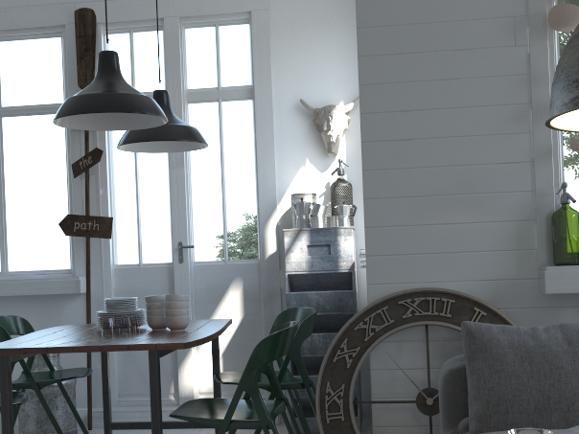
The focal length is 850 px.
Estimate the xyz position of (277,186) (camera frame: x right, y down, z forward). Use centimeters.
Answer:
(-10, -25, 685)

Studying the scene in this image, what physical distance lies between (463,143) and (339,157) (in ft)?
8.11

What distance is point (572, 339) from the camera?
3739 mm

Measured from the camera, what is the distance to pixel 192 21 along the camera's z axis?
7.00 m

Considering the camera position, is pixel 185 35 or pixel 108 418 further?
pixel 185 35

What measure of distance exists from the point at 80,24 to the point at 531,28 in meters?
4.01

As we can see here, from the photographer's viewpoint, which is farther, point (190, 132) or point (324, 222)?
point (324, 222)

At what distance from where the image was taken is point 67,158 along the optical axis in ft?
23.3

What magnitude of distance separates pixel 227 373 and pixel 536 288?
2.09m

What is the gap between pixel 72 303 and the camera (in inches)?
275

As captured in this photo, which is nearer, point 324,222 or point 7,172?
point 324,222

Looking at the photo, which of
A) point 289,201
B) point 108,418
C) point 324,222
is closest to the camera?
point 108,418

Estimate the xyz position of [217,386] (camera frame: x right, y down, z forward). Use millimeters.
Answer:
(-484, 1134, 5628)

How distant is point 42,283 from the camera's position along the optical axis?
6852 millimetres

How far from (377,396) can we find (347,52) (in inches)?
131

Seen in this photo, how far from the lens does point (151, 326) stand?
16.2ft

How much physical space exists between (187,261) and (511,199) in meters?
3.24

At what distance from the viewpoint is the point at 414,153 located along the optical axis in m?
4.41

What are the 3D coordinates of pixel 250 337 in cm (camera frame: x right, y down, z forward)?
(-32, 98, 687)

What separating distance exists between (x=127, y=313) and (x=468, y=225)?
2.03 m

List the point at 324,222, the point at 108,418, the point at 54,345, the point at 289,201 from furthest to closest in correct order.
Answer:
the point at 289,201 > the point at 324,222 > the point at 108,418 > the point at 54,345

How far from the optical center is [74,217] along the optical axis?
6804 mm

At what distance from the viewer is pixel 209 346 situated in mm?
6905
